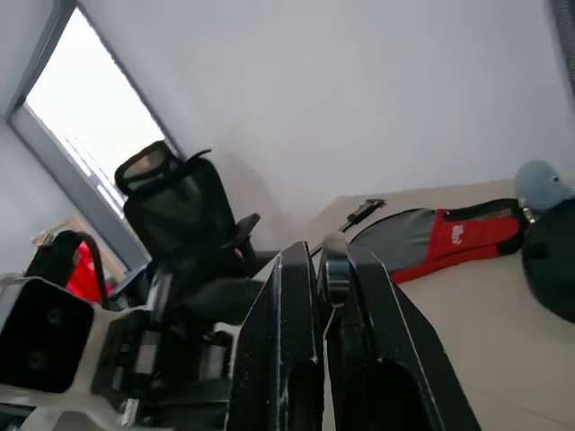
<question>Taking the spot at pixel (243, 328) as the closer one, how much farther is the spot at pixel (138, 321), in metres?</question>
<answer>0.110</answer>
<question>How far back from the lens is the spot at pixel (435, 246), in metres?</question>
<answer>0.500</answer>
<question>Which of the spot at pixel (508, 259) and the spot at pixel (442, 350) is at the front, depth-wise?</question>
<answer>spot at pixel (442, 350)</answer>
